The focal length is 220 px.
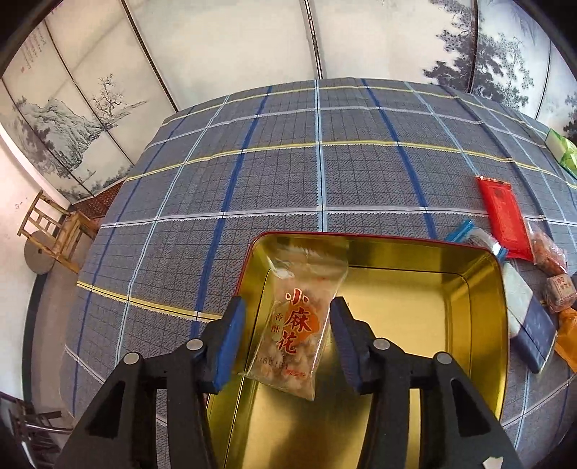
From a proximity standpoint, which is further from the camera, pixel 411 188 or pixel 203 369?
pixel 411 188

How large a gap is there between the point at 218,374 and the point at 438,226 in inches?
8.17

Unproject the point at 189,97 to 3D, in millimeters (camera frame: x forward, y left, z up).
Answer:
(569, 328, 494)

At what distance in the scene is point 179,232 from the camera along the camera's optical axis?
9.11 inches

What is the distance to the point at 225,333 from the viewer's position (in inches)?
3.30

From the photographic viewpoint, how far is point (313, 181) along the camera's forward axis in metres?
0.23

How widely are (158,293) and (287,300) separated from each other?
14.0cm

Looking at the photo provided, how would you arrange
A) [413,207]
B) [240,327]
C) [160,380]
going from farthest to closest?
[413,207] > [240,327] > [160,380]

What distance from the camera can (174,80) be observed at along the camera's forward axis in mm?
504

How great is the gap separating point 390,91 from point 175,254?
1.534 feet

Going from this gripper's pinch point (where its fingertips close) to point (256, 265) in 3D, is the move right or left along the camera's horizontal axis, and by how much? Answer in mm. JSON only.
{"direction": "left", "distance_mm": 20}

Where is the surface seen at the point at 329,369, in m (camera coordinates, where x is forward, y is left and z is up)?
(0.136, -0.029, -0.086)

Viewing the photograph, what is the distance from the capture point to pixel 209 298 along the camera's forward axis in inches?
7.22

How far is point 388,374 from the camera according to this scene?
0.06m

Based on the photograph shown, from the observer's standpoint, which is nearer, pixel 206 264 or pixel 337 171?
pixel 206 264

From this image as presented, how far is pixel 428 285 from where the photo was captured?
15.0 centimetres

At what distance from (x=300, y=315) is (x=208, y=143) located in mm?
311

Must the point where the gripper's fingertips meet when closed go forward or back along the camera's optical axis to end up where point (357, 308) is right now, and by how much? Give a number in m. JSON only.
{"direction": "forward", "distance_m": 0.024}

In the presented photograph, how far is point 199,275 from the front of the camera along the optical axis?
0.647 ft

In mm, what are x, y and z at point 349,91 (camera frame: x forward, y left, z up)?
(338, -118, 293)

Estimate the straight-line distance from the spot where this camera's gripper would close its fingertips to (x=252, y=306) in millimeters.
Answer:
29

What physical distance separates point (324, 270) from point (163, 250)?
0.18m

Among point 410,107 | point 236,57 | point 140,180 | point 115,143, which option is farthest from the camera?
point 115,143

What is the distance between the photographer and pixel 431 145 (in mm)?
229

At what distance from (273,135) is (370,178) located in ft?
0.52

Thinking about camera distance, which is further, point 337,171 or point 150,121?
point 150,121

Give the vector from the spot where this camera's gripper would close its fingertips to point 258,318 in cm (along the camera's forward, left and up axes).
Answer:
(2.4, 2.0, -1.8)
